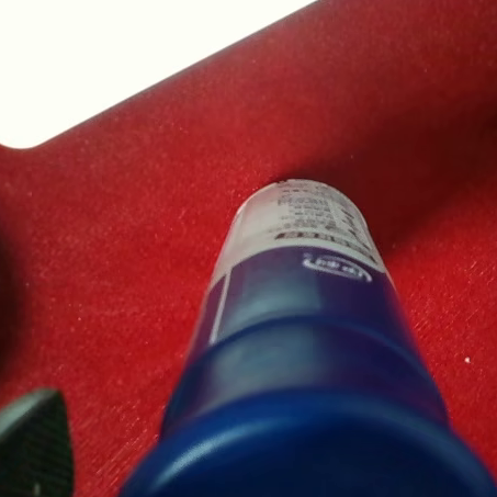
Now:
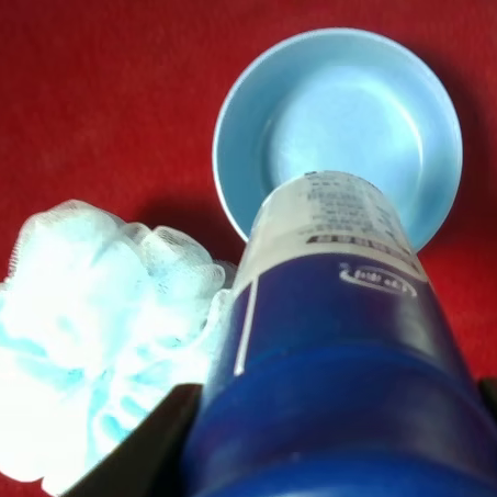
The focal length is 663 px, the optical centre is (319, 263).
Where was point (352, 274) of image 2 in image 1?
moved
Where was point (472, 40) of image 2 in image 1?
out of view
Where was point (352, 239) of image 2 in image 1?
moved
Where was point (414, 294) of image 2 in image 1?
moved
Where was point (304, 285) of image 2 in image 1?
moved
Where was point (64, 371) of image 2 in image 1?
out of view
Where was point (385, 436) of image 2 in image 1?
on the gripper
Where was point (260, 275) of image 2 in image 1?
moved
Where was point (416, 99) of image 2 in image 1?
out of view
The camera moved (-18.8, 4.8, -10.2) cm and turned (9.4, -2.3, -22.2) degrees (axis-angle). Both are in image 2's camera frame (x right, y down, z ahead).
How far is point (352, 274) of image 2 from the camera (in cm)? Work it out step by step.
In image 1: it moved, so can't triangulate
Depth ≈ 11.1 cm
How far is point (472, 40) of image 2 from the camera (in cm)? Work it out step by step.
In image 1: out of view, so can't triangulate
Depth ≈ 34.1 cm
